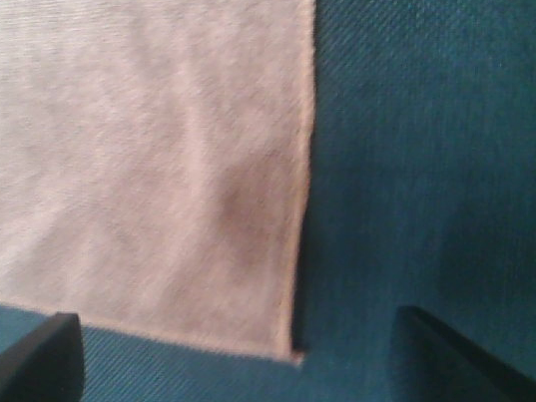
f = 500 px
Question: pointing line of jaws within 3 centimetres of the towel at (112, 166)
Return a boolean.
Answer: False

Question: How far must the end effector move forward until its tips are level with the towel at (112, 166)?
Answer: 8.0 centimetres ahead.

